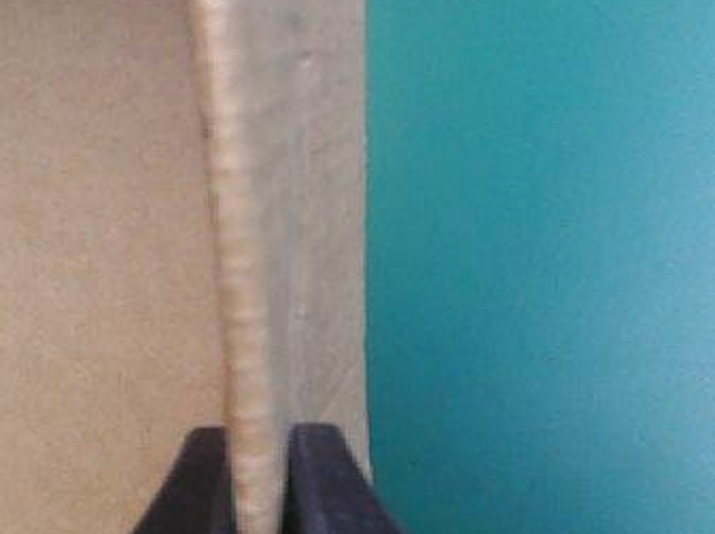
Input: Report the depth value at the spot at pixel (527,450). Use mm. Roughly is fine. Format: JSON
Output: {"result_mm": 419}
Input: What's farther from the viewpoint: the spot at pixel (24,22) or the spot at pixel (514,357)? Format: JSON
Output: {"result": "spot at pixel (514,357)"}
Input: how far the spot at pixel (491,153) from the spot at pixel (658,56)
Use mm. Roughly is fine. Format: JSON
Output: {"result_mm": 80}
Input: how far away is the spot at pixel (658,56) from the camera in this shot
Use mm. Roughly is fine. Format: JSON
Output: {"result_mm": 462}
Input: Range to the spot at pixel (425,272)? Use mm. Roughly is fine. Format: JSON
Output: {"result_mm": 461}
